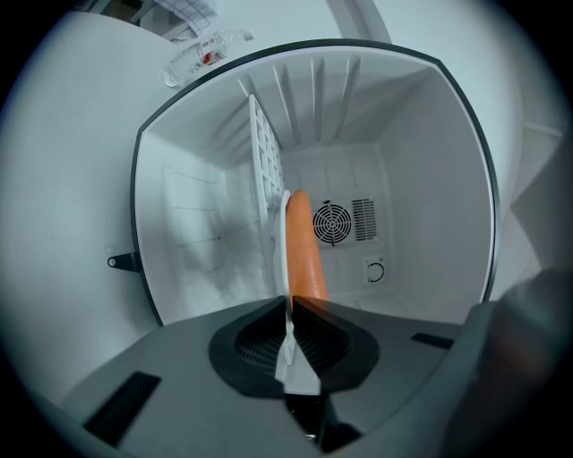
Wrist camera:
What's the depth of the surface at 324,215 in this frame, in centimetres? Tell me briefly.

The surface at 324,215 appears at a camera distance of 27.2cm.

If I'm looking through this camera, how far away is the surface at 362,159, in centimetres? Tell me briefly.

Along the camera's viewing axis, the surface at 362,159 is 25.1cm out.

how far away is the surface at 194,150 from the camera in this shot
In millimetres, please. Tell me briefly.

The surface at 194,150 is at a depth of 187mm.

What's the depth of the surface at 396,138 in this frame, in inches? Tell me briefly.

The surface at 396,138 appears at a camera distance of 6.8in.

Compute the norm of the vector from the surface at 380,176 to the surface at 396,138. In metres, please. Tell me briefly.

The actual distance between the surface at 380,176 and the surface at 396,138 is close to 0.089m.

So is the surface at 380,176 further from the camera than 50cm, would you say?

No.

